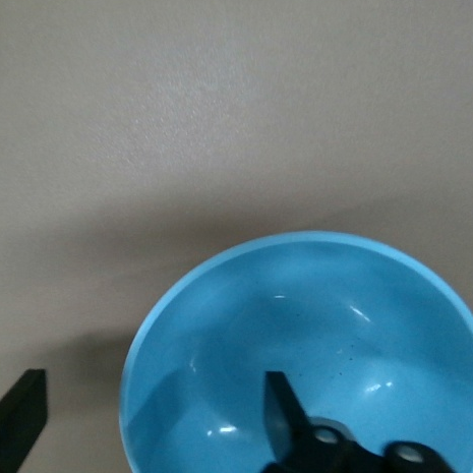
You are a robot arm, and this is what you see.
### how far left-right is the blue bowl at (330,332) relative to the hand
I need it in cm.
7.8 cm to the right

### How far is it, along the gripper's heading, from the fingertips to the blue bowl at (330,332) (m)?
0.017 m

